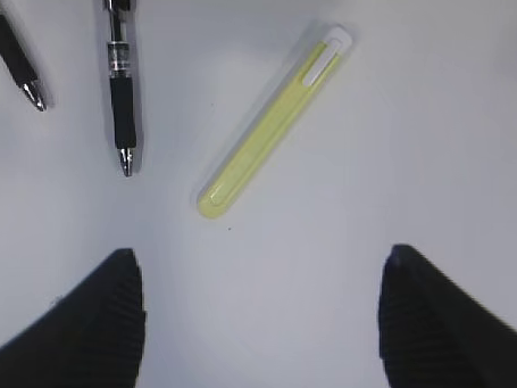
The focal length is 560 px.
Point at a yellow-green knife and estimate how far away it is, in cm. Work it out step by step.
Pixel: (274, 122)
Endpoints: (205, 215), (344, 29)
Apparent size = √((344 − 205)² + (215 − 29)²) = 232 px
Actual size ≈ 12.8 cm
Distance = focal length × actual size ÷ apparent size = 560 × 12.8 ÷ 232 = 30.9 cm
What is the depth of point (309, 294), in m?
0.326
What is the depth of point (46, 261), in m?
0.317
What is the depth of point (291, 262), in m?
0.323
